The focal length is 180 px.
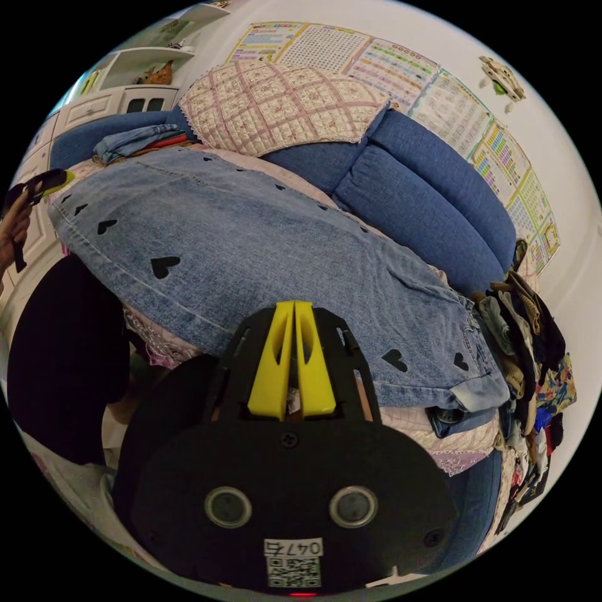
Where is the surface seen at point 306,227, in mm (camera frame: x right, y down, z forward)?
(9, -292, 610)

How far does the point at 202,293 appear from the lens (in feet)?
1.152

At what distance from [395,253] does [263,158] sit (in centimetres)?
118.5

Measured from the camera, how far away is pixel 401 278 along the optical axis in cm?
68.9

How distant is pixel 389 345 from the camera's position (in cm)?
45.0

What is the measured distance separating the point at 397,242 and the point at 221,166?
53.44 inches

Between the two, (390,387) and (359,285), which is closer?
(390,387)

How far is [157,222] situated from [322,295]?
0.563 metres

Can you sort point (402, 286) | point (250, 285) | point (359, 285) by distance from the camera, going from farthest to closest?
point (402, 286) > point (359, 285) > point (250, 285)

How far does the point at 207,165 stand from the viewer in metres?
0.780

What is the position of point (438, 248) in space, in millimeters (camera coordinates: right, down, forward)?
(1043, -468, 1118)

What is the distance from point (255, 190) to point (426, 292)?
0.961 meters

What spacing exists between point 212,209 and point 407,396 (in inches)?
32.78

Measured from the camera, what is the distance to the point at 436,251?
113.4 centimetres

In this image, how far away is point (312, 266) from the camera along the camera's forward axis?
52.9cm

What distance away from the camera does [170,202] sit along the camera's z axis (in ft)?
1.556

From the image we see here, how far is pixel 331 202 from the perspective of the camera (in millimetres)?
1146

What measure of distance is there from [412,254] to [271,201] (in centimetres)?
105.6

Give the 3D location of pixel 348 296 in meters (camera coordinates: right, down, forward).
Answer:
(0.127, -0.034, 0.509)

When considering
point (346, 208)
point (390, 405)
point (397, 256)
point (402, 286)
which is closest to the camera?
point (390, 405)

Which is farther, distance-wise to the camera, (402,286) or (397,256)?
(397,256)

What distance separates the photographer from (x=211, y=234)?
46.5 centimetres

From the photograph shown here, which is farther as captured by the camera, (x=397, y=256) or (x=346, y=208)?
(x=346, y=208)
